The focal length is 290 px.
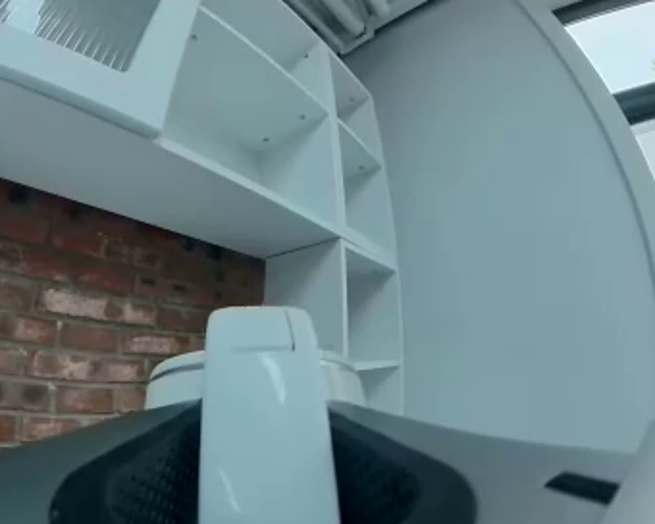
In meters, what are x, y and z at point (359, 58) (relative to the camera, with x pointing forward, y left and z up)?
(1.560, -0.242, 1.211)

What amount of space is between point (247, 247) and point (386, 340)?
1.463ft

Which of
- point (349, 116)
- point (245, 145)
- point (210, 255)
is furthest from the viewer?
point (349, 116)

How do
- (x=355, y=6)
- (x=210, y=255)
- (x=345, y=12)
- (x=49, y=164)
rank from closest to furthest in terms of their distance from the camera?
1. (x=49, y=164)
2. (x=210, y=255)
3. (x=345, y=12)
4. (x=355, y=6)

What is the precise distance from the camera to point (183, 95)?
1.836ft

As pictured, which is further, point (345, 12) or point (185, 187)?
point (345, 12)

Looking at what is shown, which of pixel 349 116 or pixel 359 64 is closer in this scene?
pixel 349 116

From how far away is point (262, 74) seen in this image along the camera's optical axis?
54.7 centimetres

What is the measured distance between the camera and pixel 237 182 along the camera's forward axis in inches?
15.28

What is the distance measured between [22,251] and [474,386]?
128.6cm

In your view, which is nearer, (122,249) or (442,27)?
(122,249)

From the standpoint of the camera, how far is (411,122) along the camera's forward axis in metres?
1.30

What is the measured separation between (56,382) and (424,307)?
44.36 inches

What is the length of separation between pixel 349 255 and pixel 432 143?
84.8 centimetres

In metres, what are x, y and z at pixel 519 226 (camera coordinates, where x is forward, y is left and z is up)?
(0.982, -0.681, 0.118)

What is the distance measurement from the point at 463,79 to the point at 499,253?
2.619ft

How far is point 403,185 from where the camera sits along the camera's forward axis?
126.1 cm

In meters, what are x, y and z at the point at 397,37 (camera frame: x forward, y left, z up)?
(1.430, -0.460, 1.256)

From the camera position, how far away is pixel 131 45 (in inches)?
9.88

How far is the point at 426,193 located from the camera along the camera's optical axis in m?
1.20

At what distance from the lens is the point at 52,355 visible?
35.7 cm

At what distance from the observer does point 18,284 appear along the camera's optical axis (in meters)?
0.32

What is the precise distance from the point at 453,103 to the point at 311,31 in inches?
29.78
